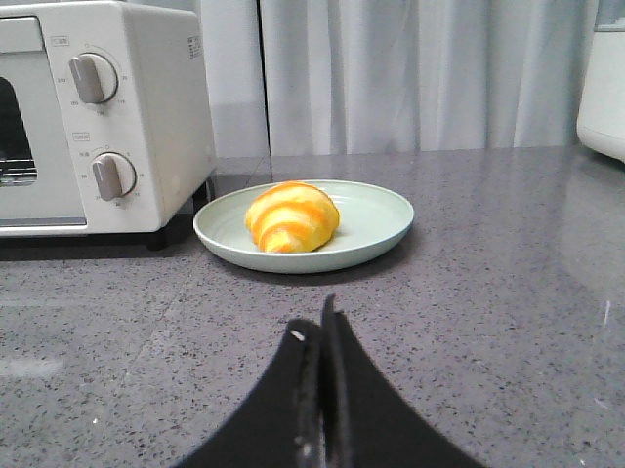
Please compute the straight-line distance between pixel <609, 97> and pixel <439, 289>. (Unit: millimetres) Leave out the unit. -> 405
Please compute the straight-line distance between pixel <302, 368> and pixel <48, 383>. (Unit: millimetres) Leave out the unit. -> 241
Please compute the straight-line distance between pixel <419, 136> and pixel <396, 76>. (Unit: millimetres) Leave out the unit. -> 99
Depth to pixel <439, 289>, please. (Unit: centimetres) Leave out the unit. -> 34.8
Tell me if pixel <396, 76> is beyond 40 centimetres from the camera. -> Yes
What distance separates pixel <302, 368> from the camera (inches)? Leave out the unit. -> 3.5
